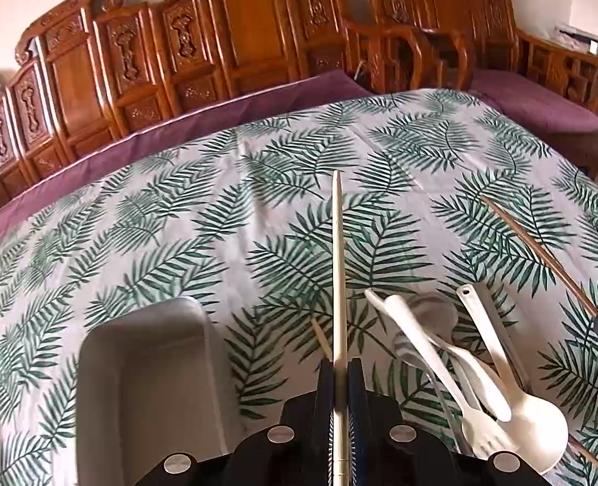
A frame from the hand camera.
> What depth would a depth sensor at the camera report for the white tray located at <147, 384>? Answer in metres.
0.249
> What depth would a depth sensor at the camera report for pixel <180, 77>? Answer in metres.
1.065
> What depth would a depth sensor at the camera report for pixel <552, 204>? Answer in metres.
0.334
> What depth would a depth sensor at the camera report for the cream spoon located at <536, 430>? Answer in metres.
0.156
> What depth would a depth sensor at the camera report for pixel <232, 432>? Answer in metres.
0.181
